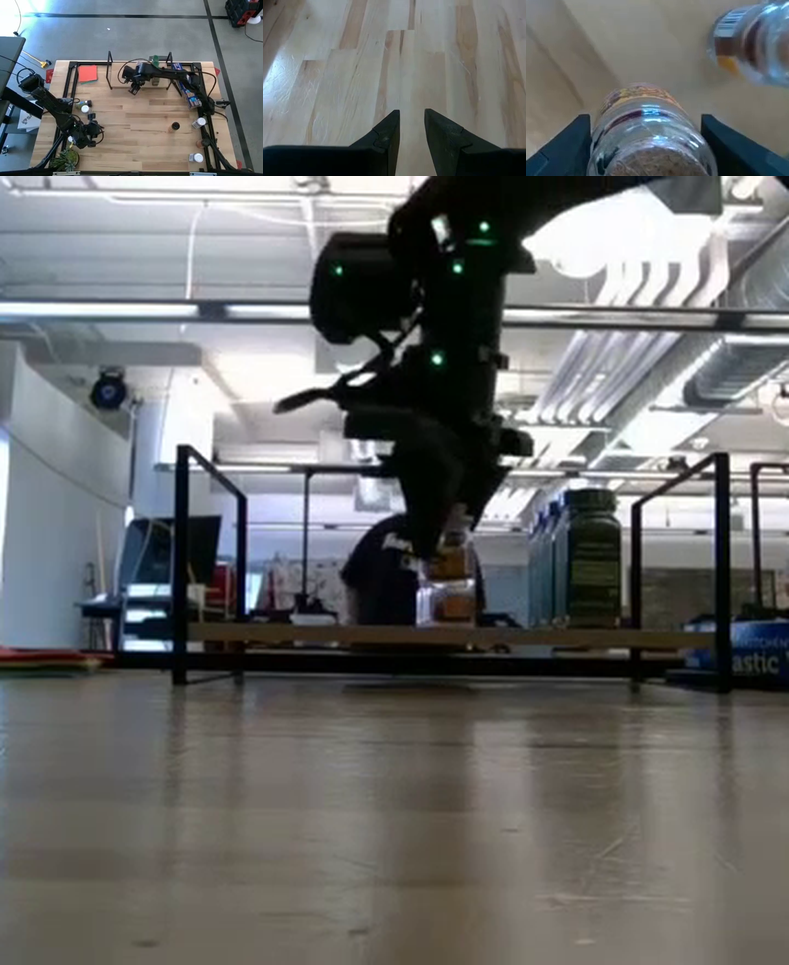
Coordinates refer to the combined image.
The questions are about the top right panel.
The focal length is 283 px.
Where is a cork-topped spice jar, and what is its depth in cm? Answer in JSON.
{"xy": [650, 168], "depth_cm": 7.0}
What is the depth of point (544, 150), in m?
0.076
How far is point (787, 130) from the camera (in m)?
0.180
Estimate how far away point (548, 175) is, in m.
0.062
